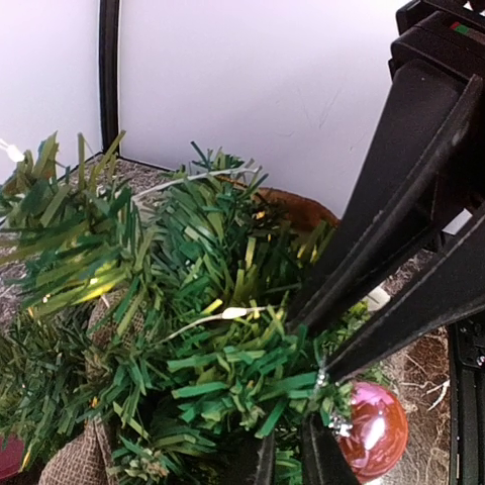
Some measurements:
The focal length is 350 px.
How far in front of the tool tip does the small reddish-brown ornament at (373, 449) sit along the gripper's pointing direction, ignoring sideways offset? In cm, please.
=> 1.1 cm
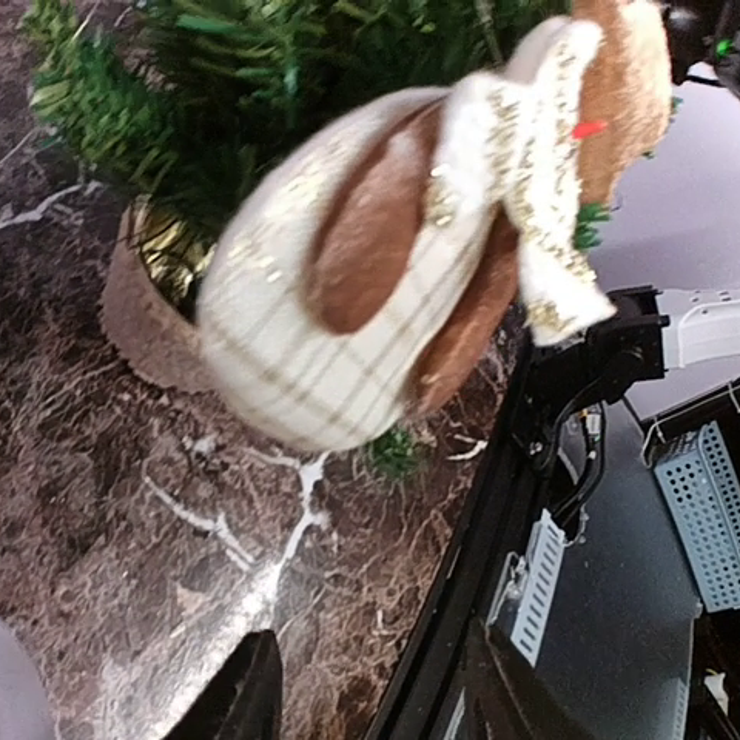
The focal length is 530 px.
How far in front of the tool tip does the beige pot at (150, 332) sit along the gripper's pointing direction, ignoring sideways offset? In cm, please.
=> 14.1 cm
